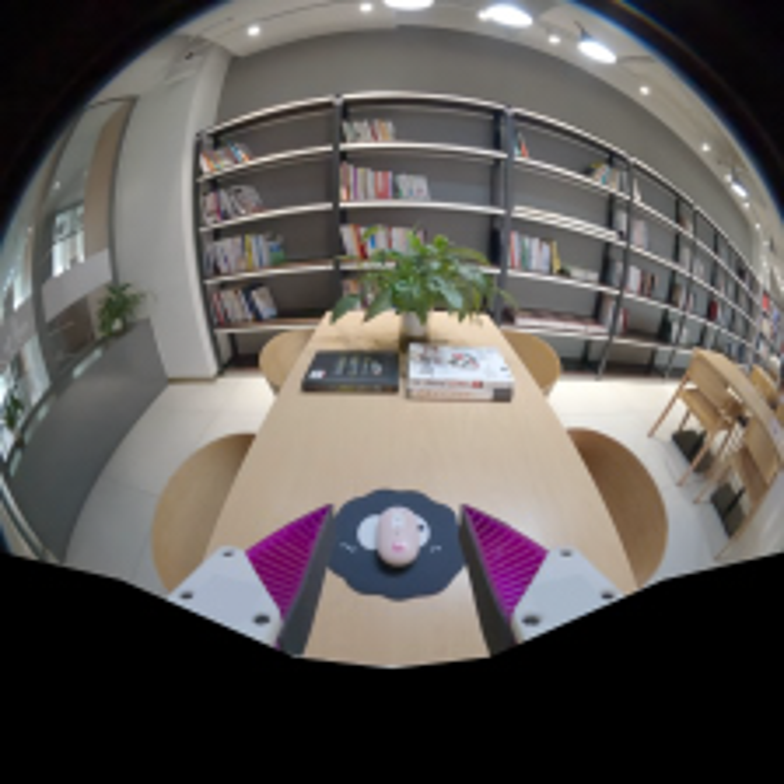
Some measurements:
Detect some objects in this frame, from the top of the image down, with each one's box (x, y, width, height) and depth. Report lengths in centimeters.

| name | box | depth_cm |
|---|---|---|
| white book | [410, 175, 20, 25] | 173.4 |
| green potted plant | [332, 231, 182, 115] | 78.8 |
| white book | [252, 287, 24, 31] | 214.0 |
| wooden table | [206, 312, 431, 353] | 56.5 |
| wooden chair | [500, 329, 64, 67] | 108.3 |
| wooden chair | [259, 329, 56, 63] | 110.7 |
| white book | [406, 343, 108, 45] | 79.0 |
| black book | [301, 350, 98, 42] | 81.0 |
| wooden chair | [150, 434, 102, 158] | 52.6 |
| black mouse pad | [329, 490, 137, 112] | 39.7 |
| pink computer mouse | [378, 508, 42, 59] | 41.3 |

